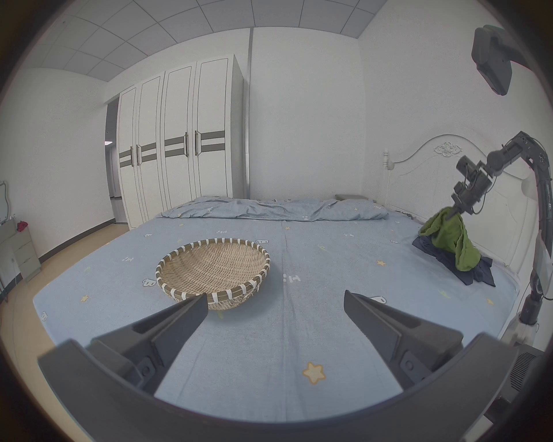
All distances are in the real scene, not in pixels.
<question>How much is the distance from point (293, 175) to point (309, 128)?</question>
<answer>approximately 62.2 centimetres</answer>
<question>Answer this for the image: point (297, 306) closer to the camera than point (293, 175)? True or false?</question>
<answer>true</answer>
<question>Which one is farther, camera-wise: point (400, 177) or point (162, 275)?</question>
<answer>point (400, 177)</answer>
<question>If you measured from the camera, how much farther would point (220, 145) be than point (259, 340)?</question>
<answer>approximately 101.5 centimetres</answer>
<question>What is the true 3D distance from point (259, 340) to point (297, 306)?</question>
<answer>approximately 11.6 centimetres</answer>
